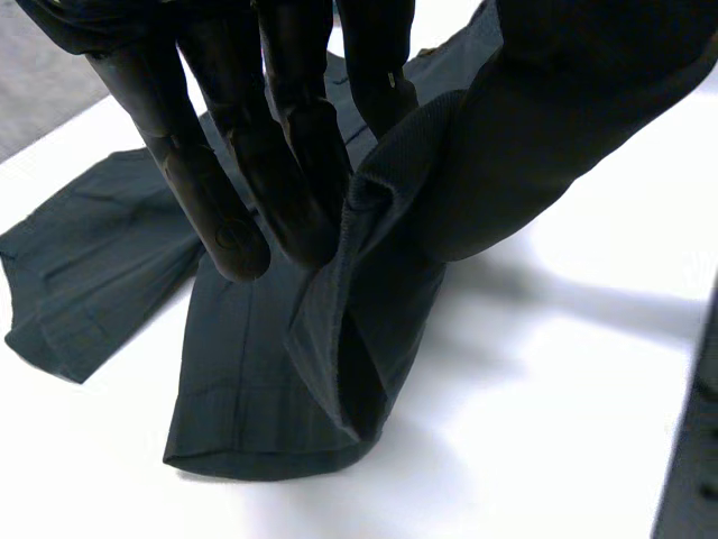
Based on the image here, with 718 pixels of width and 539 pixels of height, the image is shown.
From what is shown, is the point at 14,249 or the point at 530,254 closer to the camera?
the point at 530,254

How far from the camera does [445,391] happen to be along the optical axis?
0.777 ft

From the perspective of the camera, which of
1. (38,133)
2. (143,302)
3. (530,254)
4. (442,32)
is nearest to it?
(530,254)

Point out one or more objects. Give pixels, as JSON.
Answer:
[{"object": "cloth", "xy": [259, 372]}]

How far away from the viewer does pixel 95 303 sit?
14.03 inches

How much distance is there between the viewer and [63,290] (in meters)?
0.385

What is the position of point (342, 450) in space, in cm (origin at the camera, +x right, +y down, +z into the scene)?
(-0.9, 9.6, 23.8)

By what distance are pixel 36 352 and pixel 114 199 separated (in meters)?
0.193

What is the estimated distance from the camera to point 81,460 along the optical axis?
0.265 metres

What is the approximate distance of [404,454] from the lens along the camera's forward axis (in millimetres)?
228

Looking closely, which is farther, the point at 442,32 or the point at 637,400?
the point at 442,32

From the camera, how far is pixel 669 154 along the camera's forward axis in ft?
0.997

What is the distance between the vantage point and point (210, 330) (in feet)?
1.031

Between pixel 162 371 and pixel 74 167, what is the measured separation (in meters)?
0.423

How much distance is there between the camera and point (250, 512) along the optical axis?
231 mm

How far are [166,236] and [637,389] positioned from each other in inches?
14.93

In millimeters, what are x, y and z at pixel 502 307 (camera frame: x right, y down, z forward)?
(82, 20, 255)

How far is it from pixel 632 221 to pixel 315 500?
249mm
